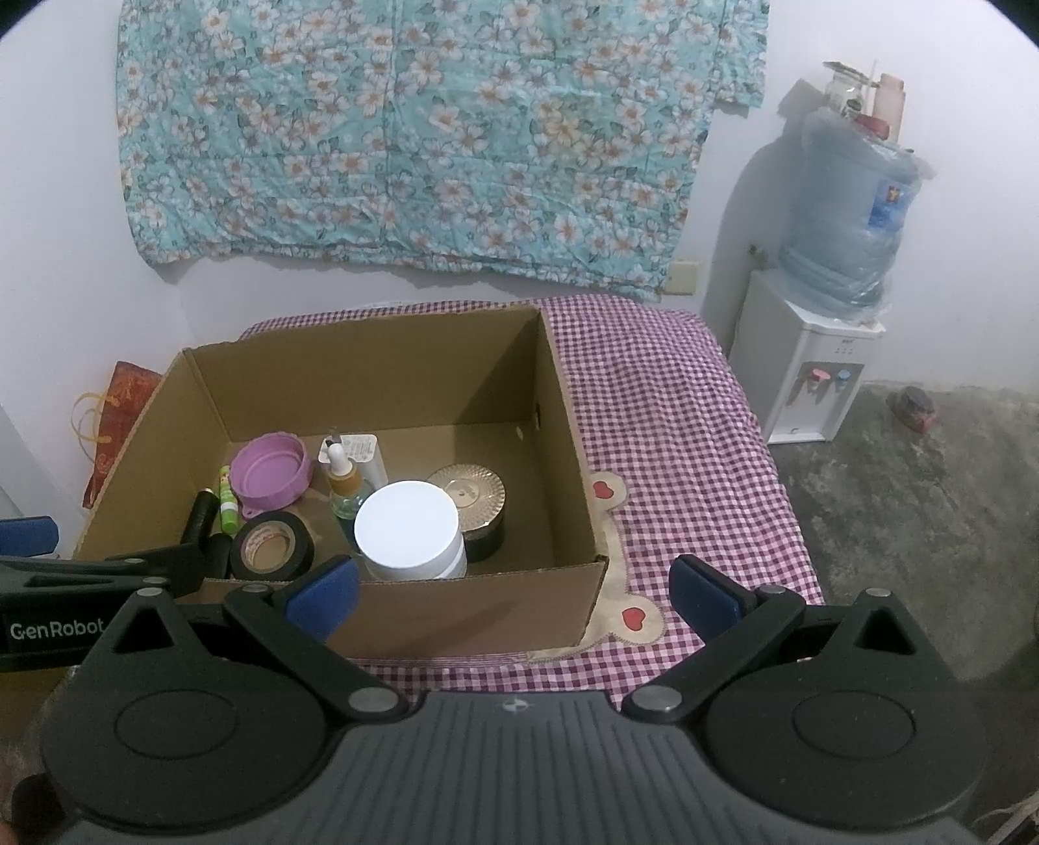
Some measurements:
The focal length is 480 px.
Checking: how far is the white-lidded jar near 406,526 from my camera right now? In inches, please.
8.6 in
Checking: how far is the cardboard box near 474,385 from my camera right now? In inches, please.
14.9 in
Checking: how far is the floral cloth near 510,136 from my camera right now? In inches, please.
29.9 in
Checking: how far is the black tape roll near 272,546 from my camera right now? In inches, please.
12.1 in
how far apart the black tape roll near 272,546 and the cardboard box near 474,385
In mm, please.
197 mm
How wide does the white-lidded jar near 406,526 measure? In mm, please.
50 mm
